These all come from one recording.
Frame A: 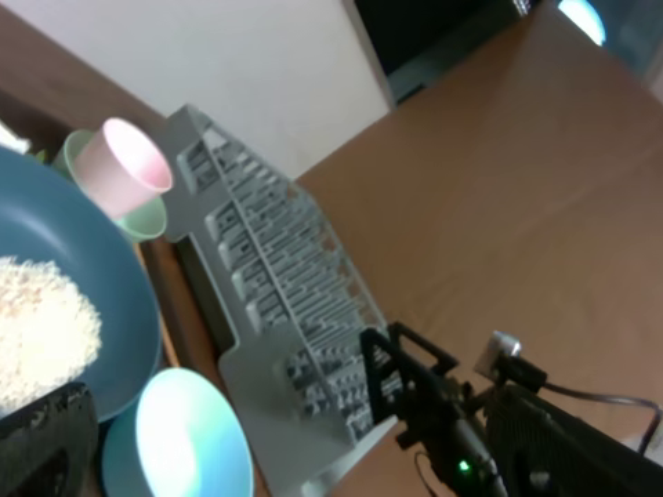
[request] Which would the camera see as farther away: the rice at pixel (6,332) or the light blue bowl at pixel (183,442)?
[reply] the light blue bowl
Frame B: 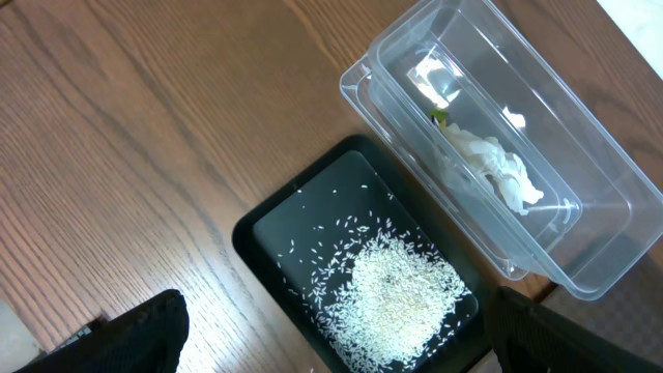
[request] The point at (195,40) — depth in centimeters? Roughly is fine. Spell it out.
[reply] forty centimetres
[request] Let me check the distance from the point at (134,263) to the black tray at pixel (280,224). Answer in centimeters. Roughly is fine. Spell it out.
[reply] seventeen centimetres
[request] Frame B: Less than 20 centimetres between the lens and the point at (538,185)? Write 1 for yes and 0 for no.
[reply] 0
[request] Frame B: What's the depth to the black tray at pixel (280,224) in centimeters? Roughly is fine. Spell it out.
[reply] thirty-nine centimetres
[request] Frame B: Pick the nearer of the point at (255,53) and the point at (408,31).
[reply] the point at (408,31)
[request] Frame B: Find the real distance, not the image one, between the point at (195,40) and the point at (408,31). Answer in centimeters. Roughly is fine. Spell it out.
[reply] twenty-five centimetres
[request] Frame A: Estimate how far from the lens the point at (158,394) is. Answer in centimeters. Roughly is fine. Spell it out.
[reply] thirty-three centimetres
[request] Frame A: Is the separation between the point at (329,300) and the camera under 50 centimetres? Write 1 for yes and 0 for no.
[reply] 0
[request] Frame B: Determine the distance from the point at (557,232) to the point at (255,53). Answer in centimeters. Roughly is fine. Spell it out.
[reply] forty-four centimetres
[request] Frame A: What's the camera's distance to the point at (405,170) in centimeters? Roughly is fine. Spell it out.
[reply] one hundred nine centimetres
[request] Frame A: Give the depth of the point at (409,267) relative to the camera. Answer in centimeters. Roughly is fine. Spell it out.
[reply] one hundred five centimetres
